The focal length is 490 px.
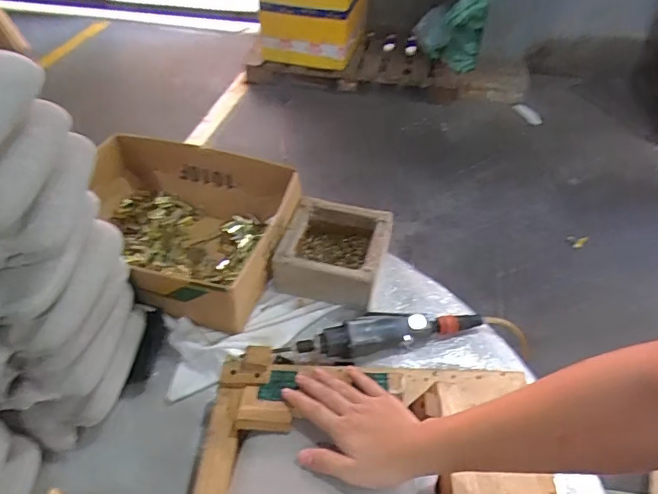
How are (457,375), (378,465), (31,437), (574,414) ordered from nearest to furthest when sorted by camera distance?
(574,414)
(378,465)
(31,437)
(457,375)

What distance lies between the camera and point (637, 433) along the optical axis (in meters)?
0.36

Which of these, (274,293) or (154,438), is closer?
(154,438)

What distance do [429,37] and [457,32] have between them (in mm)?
157

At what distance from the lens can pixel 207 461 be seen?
0.57 m

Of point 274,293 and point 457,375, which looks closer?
point 457,375

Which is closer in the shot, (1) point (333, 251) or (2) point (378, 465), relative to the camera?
(2) point (378, 465)

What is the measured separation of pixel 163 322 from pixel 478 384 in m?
0.48

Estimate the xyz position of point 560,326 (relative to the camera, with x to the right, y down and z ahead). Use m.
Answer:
(0.840, 0.291, 1.772)

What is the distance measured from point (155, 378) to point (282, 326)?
0.644ft

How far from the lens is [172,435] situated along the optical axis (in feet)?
2.11

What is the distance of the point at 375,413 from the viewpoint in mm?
558

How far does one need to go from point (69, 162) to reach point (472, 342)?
23.53 inches

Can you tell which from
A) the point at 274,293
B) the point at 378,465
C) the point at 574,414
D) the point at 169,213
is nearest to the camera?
the point at 574,414

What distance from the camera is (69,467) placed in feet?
2.05

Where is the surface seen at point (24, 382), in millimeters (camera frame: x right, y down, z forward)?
(-351, 156, 565)

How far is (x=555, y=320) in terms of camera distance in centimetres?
178.5

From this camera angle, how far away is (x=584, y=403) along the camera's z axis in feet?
1.30

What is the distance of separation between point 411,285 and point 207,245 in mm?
376

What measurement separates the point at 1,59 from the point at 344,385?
1.661 ft

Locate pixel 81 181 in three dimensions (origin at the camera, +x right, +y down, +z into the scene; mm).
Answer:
(-290, -76, 577)

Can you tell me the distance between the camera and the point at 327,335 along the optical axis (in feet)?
2.35

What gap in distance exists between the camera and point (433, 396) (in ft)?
1.98
